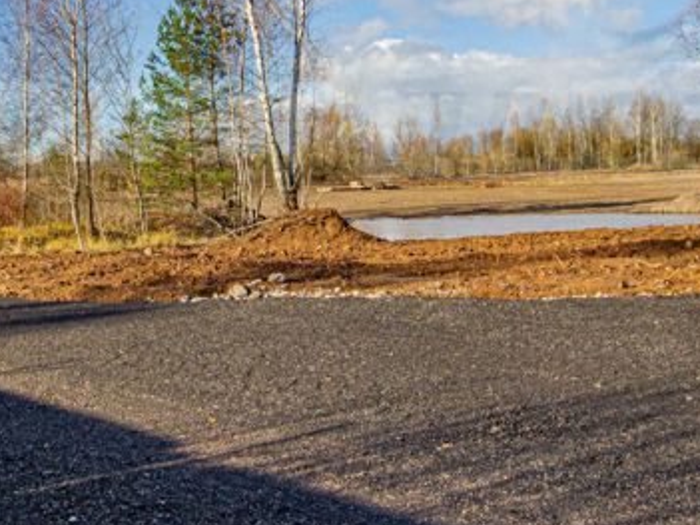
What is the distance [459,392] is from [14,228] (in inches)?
653

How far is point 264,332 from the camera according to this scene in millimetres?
6932

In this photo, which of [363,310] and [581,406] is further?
[363,310]

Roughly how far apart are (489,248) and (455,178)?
6569 centimetres

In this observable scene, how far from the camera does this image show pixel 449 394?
5236 millimetres

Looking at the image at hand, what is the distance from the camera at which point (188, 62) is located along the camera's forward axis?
22367 millimetres

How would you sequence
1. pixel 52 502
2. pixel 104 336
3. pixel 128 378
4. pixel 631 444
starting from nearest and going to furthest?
pixel 52 502 < pixel 631 444 < pixel 128 378 < pixel 104 336

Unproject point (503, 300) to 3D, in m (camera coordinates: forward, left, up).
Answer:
(8.21, -1.35, -0.29)

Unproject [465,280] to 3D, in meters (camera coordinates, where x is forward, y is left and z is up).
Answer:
(9.56, -1.18, -0.13)

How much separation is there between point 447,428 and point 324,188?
50183 millimetres

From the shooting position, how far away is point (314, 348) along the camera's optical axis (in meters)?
6.38

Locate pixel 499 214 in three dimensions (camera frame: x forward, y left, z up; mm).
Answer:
(32189, -5281, 1956)

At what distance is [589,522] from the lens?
11.5ft

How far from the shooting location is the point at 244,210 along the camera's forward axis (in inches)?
591

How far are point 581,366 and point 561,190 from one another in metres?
45.0

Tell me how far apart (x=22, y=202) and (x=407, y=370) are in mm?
17177

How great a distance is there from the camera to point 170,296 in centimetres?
903

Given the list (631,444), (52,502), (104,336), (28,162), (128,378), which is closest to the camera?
(52,502)

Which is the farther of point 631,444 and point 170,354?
point 170,354

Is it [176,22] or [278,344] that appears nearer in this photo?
[278,344]

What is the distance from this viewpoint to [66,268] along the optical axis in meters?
11.4

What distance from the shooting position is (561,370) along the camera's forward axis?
18.9 feet

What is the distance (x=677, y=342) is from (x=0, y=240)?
14372 millimetres
